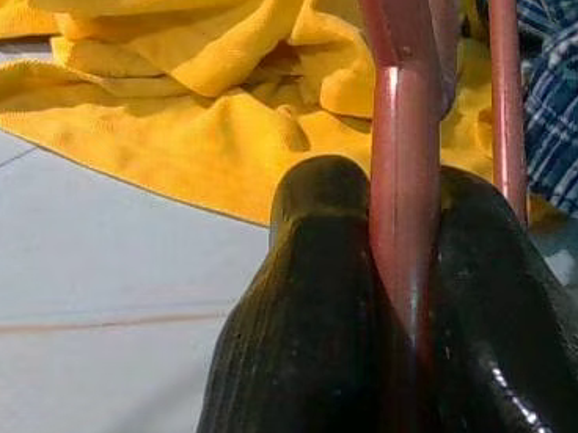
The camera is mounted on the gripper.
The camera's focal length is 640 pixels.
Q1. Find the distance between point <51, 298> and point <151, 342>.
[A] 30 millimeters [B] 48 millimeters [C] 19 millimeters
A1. A

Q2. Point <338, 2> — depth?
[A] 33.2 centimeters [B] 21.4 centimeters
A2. B

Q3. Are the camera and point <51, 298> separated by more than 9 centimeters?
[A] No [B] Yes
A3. B

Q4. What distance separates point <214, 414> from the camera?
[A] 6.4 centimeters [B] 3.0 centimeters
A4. A

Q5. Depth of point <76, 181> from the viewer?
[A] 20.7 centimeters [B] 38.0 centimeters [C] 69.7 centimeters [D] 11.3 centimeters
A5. A

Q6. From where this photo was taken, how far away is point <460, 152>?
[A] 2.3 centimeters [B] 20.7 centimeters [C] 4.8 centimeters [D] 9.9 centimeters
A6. B

